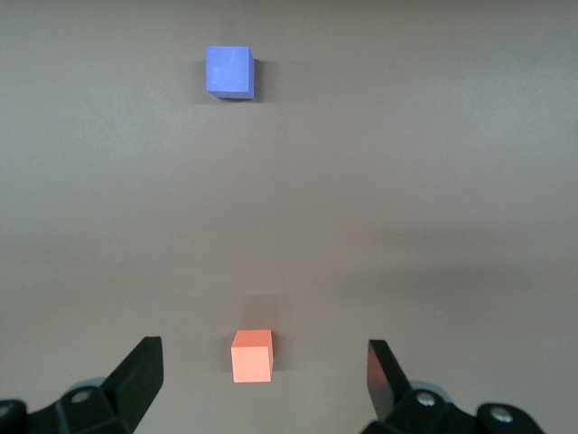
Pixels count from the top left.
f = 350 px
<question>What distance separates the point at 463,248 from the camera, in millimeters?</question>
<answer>about 580 mm</answer>
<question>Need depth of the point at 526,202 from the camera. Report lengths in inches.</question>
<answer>about 22.2 in</answer>
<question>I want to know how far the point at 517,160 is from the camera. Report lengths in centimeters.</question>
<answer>about 55.2 cm</answer>
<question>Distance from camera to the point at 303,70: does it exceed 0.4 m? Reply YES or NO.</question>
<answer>YES</answer>
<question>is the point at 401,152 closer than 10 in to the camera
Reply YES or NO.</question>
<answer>NO</answer>
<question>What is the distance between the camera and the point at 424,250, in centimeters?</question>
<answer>about 58.3 cm</answer>
